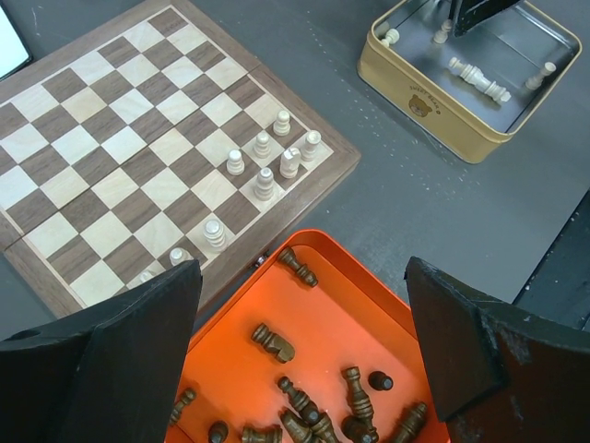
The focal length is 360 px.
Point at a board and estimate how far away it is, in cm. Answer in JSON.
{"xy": [123, 124], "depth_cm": 33.2}
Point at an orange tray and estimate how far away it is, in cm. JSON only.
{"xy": [341, 323], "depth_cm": 32.0}
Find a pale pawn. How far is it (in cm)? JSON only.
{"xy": [281, 126], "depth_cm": 33.9}
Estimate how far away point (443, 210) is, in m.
0.372
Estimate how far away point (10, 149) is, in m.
0.312
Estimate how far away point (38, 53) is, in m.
0.374
